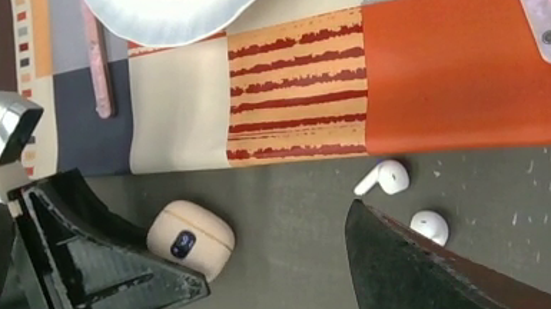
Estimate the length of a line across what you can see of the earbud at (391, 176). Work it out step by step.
True span ~ 2.5 cm
Edge pixels: (363, 179), (408, 175)
Span in the image = sqrt((408 - 363)**2 + (179 - 175)**2) = 45 px
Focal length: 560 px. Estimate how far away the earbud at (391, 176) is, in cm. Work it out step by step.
Distance from the camera = focal length * true span / span in the image = 560 * 2.5 / 45 = 31.1 cm
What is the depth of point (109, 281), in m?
0.336
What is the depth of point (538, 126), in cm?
25.1
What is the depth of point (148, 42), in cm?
35.8
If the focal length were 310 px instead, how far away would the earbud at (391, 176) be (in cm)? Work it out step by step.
Distance from the camera = focal length * true span / span in the image = 310 * 2.5 / 45 = 17.2 cm
